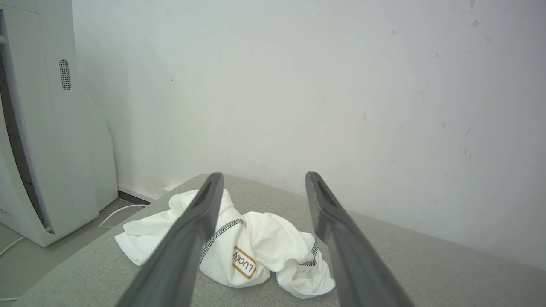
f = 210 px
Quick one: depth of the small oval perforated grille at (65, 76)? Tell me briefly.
Around 60.8cm.
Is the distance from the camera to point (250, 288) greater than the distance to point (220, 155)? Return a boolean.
false
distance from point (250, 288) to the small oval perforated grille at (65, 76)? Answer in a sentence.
I get 79.1cm.
